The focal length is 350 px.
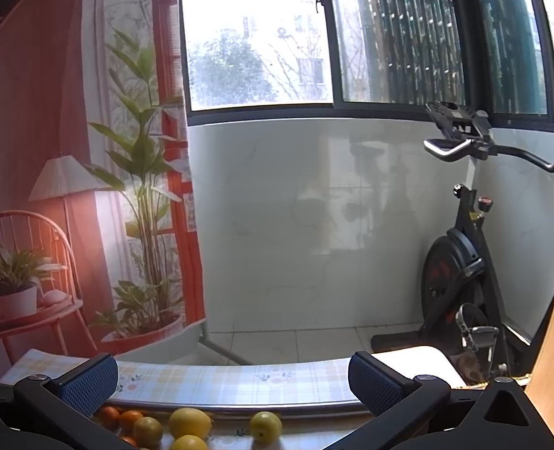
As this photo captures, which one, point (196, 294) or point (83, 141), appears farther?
point (196, 294)

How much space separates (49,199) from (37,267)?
21.8cm

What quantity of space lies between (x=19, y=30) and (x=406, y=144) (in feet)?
5.061

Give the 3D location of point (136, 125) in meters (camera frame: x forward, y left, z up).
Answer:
(1.122, 0.469, 0.352)

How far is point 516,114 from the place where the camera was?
50.10 inches

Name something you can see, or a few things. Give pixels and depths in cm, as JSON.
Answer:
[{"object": "oranges", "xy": [133, 416], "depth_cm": 45.2}, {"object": "table", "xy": [201, 378], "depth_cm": 60.4}, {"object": "greenish lemon", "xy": [266, 425], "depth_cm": 44.0}, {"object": "big lemon", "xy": [191, 421], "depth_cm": 43.5}]

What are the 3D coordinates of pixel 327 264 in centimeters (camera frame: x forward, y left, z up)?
(162.3, -23.6, -17.8)

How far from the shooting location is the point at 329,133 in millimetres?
1480

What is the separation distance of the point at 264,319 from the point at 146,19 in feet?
4.611

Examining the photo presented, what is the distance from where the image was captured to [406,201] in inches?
61.23

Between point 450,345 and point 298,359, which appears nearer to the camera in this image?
point 450,345

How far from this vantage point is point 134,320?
3.889 feet

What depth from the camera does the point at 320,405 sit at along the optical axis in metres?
0.489

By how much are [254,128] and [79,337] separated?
3.506 feet

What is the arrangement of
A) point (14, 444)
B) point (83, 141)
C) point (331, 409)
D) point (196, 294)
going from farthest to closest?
point (196, 294)
point (83, 141)
point (331, 409)
point (14, 444)

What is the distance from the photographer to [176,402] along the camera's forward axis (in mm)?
536

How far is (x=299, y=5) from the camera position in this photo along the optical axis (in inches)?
57.74

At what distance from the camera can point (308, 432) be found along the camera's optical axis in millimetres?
464
